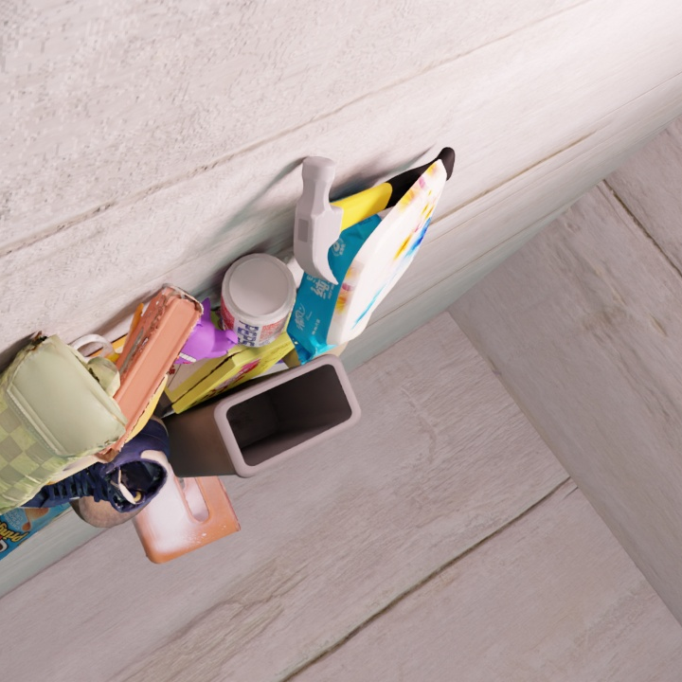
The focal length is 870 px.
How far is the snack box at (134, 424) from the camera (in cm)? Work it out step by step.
Edges: (88, 334), (66, 478)
Physical size across the view: about 16.1 cm
Apparent size = sqrt((88 - 66)^2 + (478 - 334)^2) = 146 px
Distance = focal length * physical size / apparent size = 870 * 16.1 / 146 = 95.9 cm
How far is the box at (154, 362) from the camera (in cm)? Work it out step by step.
Edges: (180, 289), (97, 458)
Physical size across the view: about 18.0 cm
Apparent size = sqrt((180 - 97)^2 + (458 - 289)^2) = 188 px
Distance = focal length * physical size / apparent size = 870 * 18.0 / 188 = 83.3 cm
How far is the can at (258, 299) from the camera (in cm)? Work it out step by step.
Edges: (258, 253), (258, 347)
Physical size across the view: about 10.4 cm
Apparent size = 347 - 253 = 94 px
Distance = focal length * physical size / apparent size = 870 * 10.4 / 94 = 96.3 cm
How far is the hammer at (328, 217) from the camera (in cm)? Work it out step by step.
Edges: (301, 174), (452, 174)
Physical size across the view: about 15.3 cm
Apparent size = 452 - 301 = 151 px
Distance = focal length * physical size / apparent size = 870 * 15.3 / 151 = 88.2 cm
